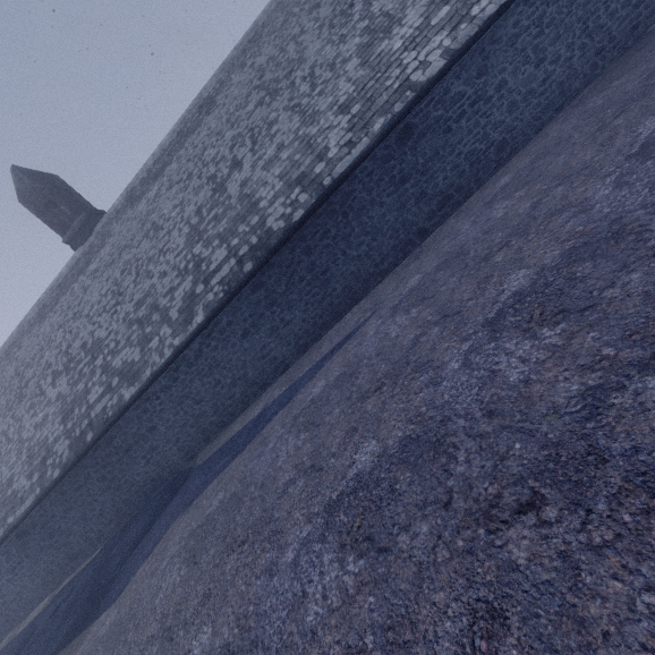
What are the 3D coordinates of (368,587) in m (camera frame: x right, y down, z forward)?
(0.40, 2.50, 3.51)

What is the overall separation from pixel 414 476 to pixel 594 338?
7.67 feet

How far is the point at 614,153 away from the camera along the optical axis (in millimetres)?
5739

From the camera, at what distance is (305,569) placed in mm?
4362

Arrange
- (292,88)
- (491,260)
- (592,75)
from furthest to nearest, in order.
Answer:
(292,88)
(592,75)
(491,260)

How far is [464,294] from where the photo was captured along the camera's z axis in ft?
20.4

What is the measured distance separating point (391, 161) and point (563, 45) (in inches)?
188

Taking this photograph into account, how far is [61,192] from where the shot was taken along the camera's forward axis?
1568 cm

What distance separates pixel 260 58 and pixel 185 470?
1474cm

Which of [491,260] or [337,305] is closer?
[491,260]

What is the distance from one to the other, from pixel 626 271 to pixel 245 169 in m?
10.6

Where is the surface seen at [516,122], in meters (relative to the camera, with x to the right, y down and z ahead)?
(4.82, -5.23, 9.20)

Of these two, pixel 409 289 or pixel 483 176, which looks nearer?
pixel 409 289

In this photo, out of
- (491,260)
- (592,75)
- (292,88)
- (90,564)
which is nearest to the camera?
(491,260)

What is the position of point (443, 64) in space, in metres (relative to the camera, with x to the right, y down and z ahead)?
(2.78, -6.30, 8.60)

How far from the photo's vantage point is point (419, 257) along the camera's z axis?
9.40m

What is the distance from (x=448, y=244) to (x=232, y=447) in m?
7.72

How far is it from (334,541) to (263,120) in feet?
39.7

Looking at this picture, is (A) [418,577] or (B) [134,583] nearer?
(A) [418,577]

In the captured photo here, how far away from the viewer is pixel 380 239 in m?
10.1

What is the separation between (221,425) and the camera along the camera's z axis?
39.5ft

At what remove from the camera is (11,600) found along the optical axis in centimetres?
1452

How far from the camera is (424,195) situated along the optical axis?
32.0 feet
